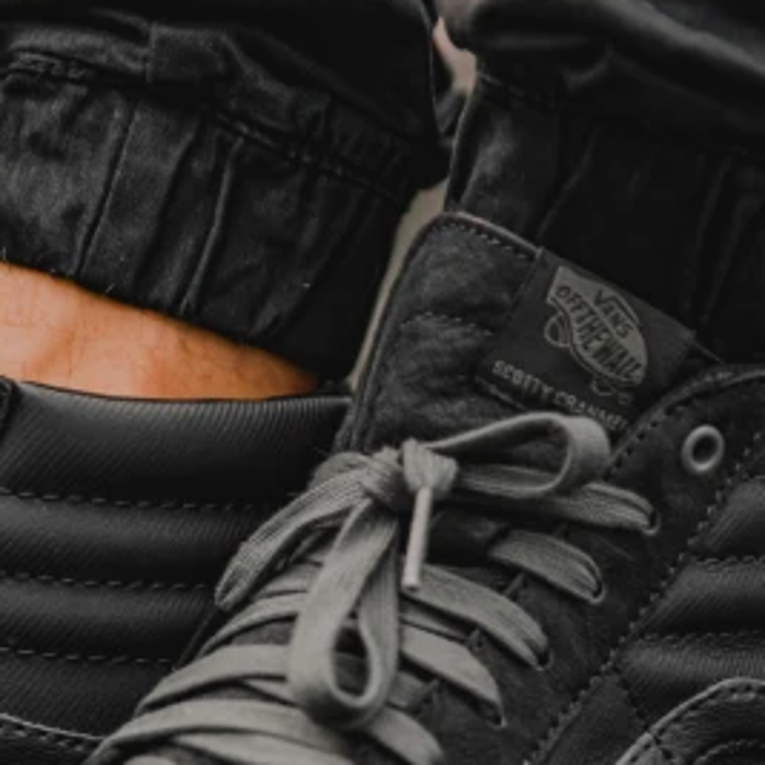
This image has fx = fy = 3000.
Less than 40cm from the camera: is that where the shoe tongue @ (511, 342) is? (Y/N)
N
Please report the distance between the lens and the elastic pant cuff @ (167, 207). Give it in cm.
Approximately 84.1cm
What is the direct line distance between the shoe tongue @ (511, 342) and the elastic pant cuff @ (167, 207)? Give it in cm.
Approximately 12.4cm
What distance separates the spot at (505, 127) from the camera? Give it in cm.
Approximately 78.3cm
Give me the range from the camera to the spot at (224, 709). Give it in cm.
Approximately 73.1cm
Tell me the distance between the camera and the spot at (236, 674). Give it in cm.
Approximately 74.0cm
